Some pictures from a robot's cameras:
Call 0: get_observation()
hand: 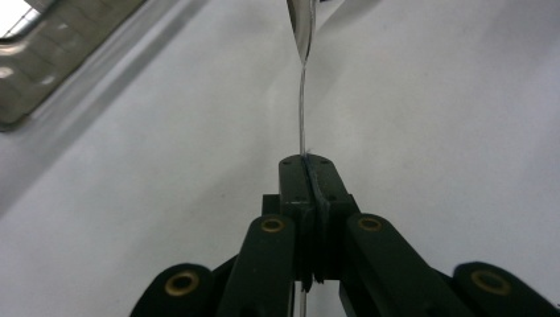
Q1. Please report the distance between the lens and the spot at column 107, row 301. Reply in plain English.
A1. The distance between the lens and the spot at column 107, row 301 is 12 centimeters.

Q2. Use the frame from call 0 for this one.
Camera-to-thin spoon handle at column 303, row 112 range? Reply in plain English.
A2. Relative to the camera, the thin spoon handle at column 303, row 112 sits at a depth of 14 centimeters.

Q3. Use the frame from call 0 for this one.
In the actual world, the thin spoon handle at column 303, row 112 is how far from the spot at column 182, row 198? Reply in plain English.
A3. A string stretched from the thin spoon handle at column 303, row 112 to the spot at column 182, row 198 would measure 7 centimeters.

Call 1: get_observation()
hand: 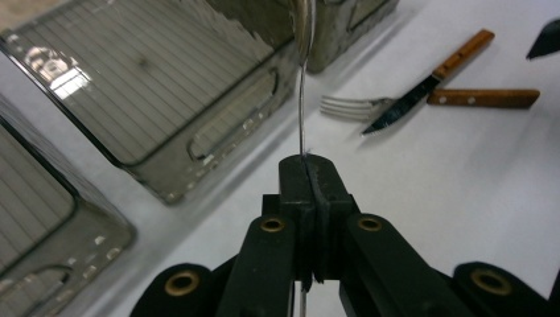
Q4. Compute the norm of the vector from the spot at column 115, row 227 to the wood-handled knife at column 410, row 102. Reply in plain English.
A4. The direct distance between the spot at column 115, row 227 and the wood-handled knife at column 410, row 102 works out to 25 centimeters.

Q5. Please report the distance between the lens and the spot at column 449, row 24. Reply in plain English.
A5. The z-distance from the camera to the spot at column 449, row 24 is 32 centimeters.

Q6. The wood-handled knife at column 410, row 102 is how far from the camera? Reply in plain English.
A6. The camera depth at the wood-handled knife at column 410, row 102 is 25 centimeters.

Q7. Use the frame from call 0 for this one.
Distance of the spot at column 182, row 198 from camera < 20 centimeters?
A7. yes

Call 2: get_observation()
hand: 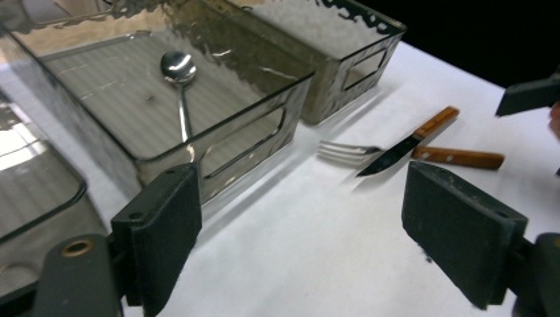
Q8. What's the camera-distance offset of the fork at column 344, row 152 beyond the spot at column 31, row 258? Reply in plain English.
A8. The additional distance from the camera to the fork at column 344, row 152, beyond the spot at column 31, row 258, is 16 centimeters.

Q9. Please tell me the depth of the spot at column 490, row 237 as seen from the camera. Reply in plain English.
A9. From the lens, the spot at column 490, row 237 is about 7 centimeters away.

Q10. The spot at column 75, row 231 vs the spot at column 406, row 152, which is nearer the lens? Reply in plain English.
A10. Of the spot at column 75, row 231 and the spot at column 406, row 152, the camera is closer to the spot at column 75, row 231.

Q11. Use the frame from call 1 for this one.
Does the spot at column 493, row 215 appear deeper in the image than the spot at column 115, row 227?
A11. yes

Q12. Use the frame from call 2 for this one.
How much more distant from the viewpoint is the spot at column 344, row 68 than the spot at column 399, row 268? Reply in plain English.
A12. The extra depth of the spot at column 344, row 68 over the spot at column 399, row 268 is 5 centimeters.

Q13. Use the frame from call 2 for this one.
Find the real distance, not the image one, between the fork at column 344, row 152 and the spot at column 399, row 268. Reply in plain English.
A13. The Euclidean distance from the fork at column 344, row 152 to the spot at column 399, row 268 measures 12 centimeters.

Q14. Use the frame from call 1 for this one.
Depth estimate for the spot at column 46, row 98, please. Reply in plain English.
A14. The z-distance from the camera to the spot at column 46, row 98 is 25 centimeters.

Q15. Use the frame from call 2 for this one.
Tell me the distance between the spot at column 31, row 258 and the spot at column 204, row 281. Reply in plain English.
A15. Taking depth into account, the spot at column 31, row 258 and the spot at column 204, row 281 are 9 centimeters apart.

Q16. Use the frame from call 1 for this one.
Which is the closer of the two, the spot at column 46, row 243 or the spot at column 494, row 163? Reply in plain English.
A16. Weighing the spot at column 46, row 243 against the spot at column 494, row 163 for camera distance, the nearer is the spot at column 46, row 243.

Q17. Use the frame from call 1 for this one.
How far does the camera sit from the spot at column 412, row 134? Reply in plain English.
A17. By my estimate, the spot at column 412, row 134 is 25 centimeters from the camera.

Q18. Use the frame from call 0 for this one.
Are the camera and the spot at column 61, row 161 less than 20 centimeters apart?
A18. yes

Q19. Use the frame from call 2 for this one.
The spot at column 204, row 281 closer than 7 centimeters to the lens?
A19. no

